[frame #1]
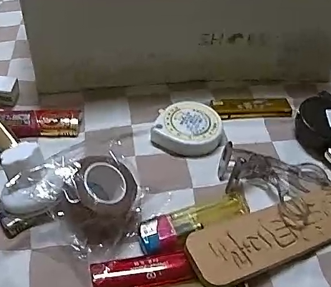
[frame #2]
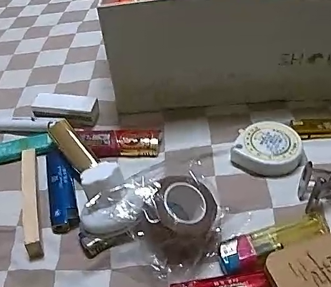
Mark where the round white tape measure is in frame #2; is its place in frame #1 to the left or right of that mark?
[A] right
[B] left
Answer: [B] left
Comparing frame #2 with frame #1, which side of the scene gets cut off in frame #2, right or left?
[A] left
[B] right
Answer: [B] right
